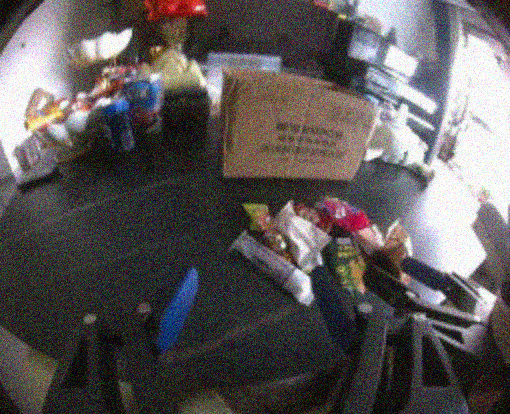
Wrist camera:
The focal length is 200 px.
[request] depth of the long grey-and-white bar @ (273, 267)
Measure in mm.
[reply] 193
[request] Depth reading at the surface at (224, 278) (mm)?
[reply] 193
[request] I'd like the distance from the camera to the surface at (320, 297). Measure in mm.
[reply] 95
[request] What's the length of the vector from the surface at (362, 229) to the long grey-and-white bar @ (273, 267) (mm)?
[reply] 148
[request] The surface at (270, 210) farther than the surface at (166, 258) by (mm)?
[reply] 71
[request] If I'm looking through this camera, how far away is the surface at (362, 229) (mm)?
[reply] 251
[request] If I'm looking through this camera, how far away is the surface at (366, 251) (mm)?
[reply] 228
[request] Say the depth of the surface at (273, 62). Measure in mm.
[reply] 456
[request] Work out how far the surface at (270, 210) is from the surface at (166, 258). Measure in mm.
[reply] 146
